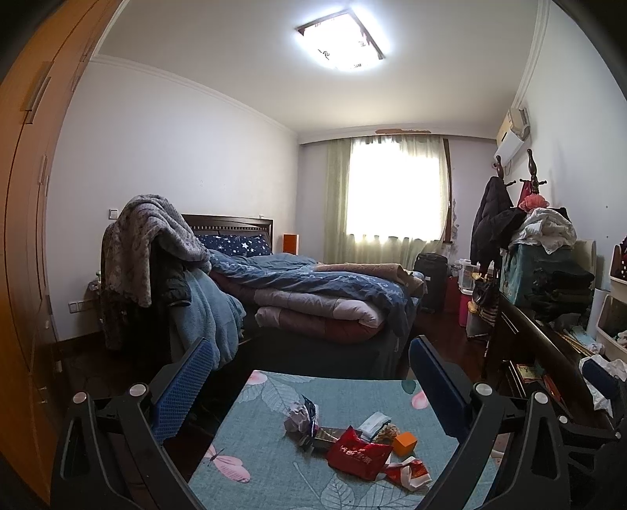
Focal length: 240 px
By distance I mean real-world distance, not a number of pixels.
I want to know how far the spot at pixel (218, 127) is from the spot at pixel (328, 179).
approx 6.2 ft
is the spot at pixel (461, 347) behind the spot at pixel (445, 264) depth-wise
no
Distance of the spot at pixel (237, 90) relative to the spot at pixel (288, 178)?
Straight line: 5.5 ft.
Identify whichever of the spot at pixel (218, 127) and the spot at pixel (288, 178) lies farther from the camera.
That's the spot at pixel (288, 178).
